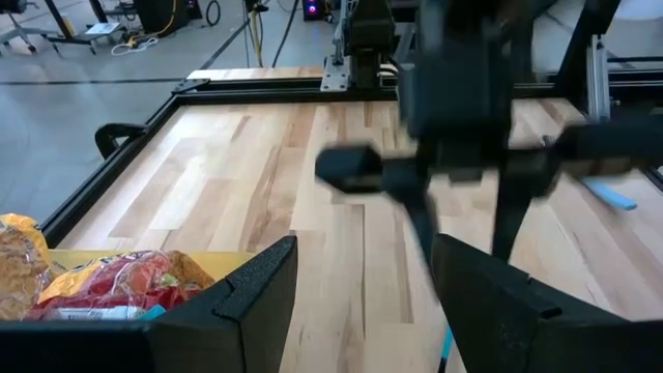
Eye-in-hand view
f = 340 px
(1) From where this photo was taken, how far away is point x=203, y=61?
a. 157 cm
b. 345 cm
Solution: b
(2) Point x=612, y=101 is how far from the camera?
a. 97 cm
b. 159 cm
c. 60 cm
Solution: c
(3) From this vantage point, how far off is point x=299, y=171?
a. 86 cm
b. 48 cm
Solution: b
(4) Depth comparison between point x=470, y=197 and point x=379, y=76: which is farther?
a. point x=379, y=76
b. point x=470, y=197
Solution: a
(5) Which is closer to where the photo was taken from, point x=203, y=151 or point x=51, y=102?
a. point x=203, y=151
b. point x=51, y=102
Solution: a
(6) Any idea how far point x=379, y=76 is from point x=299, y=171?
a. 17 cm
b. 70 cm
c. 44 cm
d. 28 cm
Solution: d
